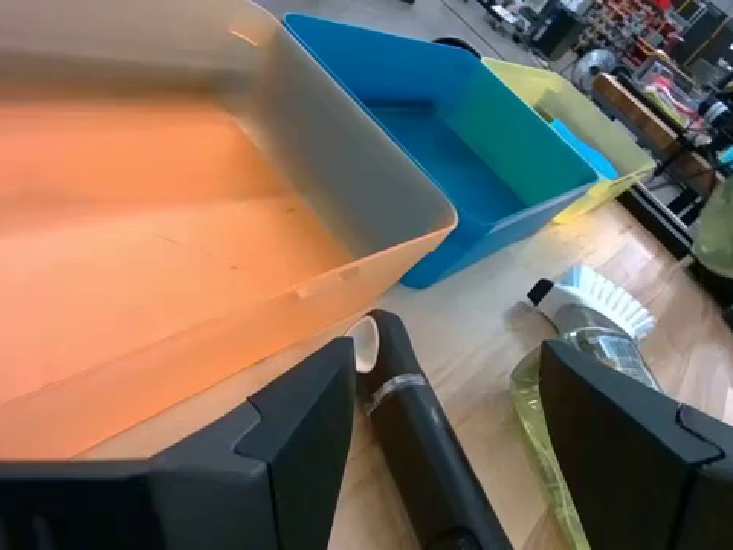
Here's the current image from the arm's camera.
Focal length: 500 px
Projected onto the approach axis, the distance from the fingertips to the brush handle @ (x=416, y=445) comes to 0.069 meters.
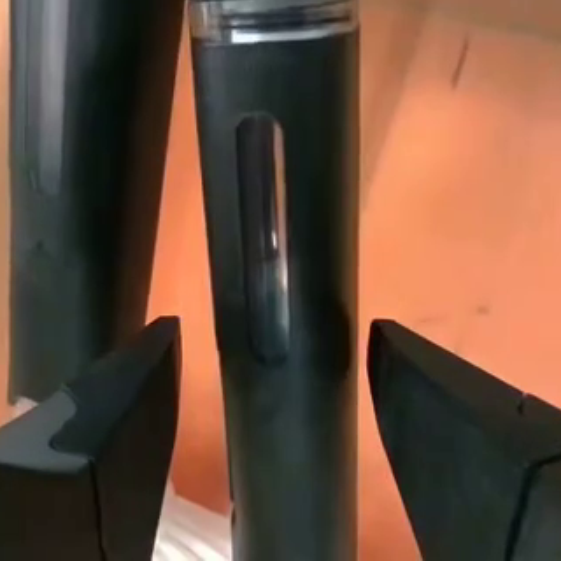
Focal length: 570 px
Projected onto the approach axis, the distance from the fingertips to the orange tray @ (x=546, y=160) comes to 0.050 meters.
